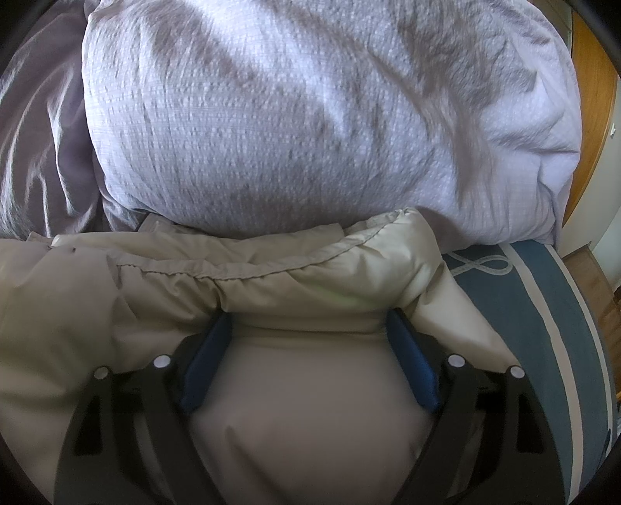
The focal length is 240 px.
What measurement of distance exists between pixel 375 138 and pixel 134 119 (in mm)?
124

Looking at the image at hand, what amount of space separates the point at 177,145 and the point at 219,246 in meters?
0.057

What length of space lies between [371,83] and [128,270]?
0.453 feet

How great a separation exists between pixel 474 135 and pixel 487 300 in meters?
0.132

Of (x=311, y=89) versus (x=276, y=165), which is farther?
(x=276, y=165)

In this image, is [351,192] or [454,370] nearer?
[454,370]

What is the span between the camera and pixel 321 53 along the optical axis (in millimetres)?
73

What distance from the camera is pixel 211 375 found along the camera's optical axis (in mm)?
80

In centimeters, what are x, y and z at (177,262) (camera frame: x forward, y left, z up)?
(10.0, 6.2, -0.3)

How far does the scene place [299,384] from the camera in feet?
0.294

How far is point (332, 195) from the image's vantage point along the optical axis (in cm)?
12.3

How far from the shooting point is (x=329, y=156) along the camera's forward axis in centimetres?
10.3

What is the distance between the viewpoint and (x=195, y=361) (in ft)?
0.230

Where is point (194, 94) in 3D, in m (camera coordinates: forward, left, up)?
(0.079, 0.051, 0.071)

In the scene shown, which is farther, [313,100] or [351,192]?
[351,192]

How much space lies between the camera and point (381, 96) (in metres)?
0.086

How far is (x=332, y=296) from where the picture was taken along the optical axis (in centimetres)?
10.1

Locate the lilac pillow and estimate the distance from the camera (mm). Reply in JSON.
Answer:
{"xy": [311, 117], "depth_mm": 90}
